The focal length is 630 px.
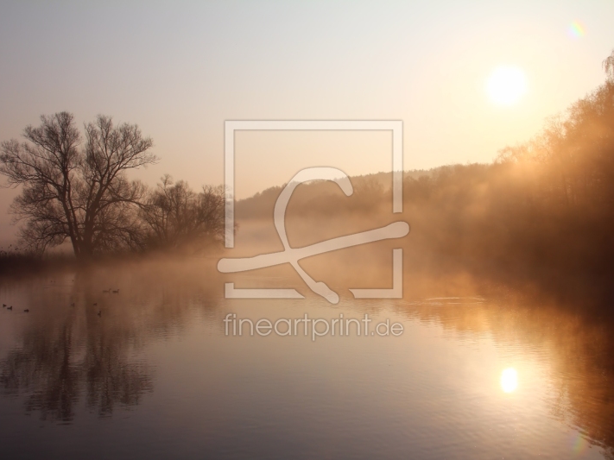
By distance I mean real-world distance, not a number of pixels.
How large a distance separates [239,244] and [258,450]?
193ft

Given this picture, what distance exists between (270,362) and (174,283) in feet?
78.3

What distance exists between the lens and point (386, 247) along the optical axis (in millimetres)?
57615

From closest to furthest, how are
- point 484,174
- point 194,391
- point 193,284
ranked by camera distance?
point 194,391 → point 193,284 → point 484,174

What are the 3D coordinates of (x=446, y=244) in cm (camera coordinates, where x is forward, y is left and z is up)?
(5282, -1173, -124)

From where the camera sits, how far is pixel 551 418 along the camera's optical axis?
1142 cm

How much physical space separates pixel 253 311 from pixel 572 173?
2418 cm

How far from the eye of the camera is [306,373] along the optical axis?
1468cm

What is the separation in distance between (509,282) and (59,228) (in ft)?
89.0

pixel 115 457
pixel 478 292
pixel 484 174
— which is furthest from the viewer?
pixel 484 174

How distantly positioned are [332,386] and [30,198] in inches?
1200

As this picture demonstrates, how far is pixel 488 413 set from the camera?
11.7 meters

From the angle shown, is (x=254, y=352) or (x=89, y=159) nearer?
(x=254, y=352)

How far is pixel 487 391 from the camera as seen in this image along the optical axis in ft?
43.2

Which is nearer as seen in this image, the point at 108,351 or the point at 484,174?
the point at 108,351

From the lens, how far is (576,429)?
35.6ft

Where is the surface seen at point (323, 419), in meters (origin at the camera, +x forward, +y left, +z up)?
(11.37, -0.30, -3.44)

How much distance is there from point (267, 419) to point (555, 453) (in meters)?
4.89

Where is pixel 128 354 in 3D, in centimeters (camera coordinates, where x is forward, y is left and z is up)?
(1664, 473, -329)

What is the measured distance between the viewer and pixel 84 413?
11496 mm

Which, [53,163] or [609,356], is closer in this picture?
[609,356]

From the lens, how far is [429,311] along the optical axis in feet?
79.0

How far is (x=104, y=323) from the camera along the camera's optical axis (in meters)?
21.8
